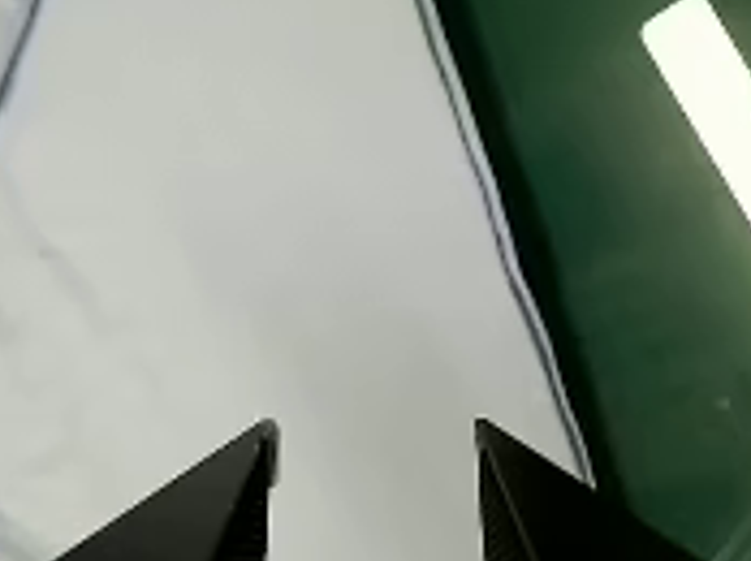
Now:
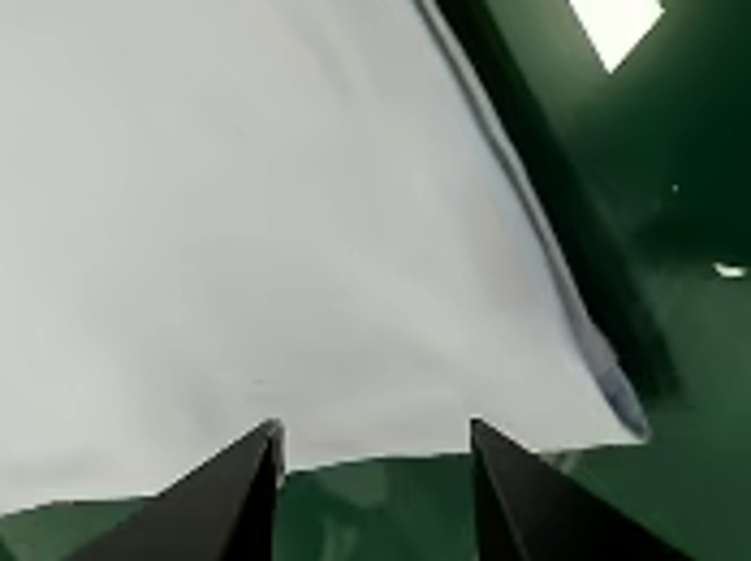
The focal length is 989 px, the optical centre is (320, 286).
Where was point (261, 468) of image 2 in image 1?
on the gripper
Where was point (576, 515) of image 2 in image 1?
on the gripper
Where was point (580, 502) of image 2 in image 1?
on the gripper
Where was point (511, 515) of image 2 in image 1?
on the gripper
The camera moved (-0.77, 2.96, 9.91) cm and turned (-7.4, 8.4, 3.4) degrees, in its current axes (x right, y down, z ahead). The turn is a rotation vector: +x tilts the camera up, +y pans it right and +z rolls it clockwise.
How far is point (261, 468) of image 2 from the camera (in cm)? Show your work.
Same point in image 1: it moves with the camera, so can't triangulate
Depth by eye ~ 14.8 cm
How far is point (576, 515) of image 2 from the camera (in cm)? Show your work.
Same point in image 1: it moves with the camera, so can't triangulate
Depth by eye ~ 12.3 cm
